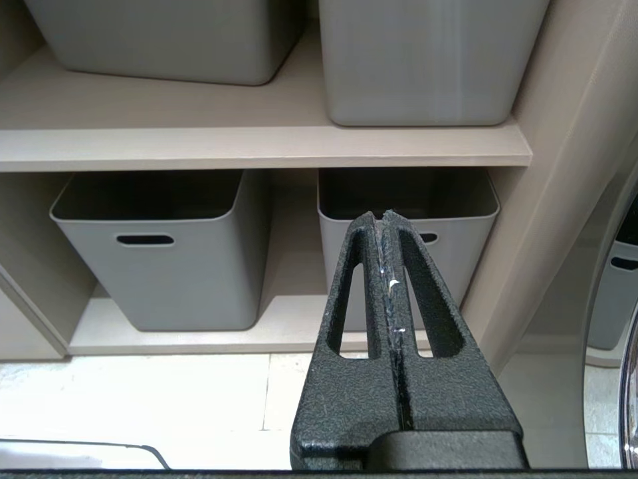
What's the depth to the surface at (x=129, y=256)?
65.3 cm.
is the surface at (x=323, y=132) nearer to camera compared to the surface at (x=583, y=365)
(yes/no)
No.
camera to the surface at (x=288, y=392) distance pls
78.1 cm.
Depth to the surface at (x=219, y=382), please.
79.6 cm.
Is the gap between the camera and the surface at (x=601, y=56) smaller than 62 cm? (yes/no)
Yes.
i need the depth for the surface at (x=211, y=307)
76.1 cm.
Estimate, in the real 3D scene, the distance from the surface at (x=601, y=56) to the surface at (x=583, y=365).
29.4 cm.
